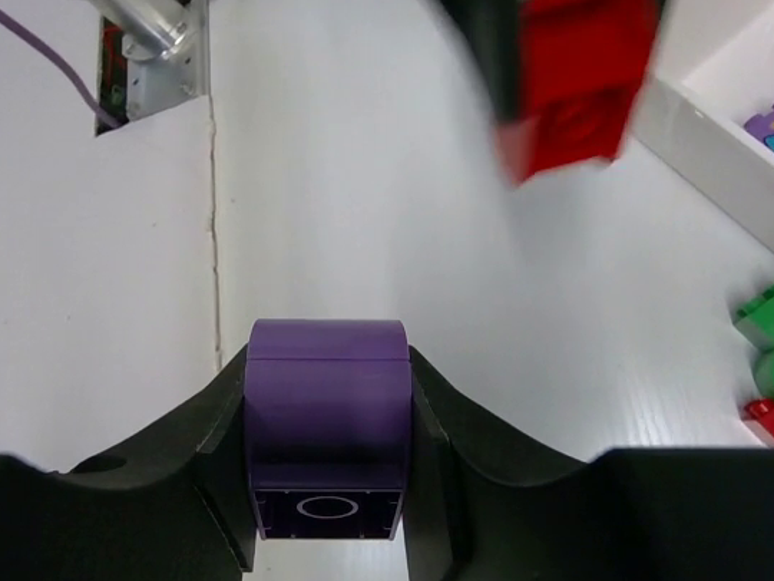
Imagine arms parked at each side of the frame. Which arm, right or left, would need to stretch less to reach the green lego located at column 760, row 322?
right
If this image were projected onto a thin translucent screen, which side of the purple lego located at column 326, row 380 would the red lego located at column 588, row 32 seem to be on, left or right, to someone standing beside the projector?
right
If a tool sweeps the green lego located at column 760, row 322 leftward in the camera image, does the green lego located at column 760, row 322 get closer to the red lego located at column 588, row 32?
yes
If this image were a map with north pointing up, which of the purple lego located at column 326, row 380 or the red lego located at column 588, row 32 would lie further north?
the red lego
Suppose someone insists the green lego located at column 760, row 322 is not closer to the camera than the red lego located at column 588, row 32. Are they right or wrong?
right
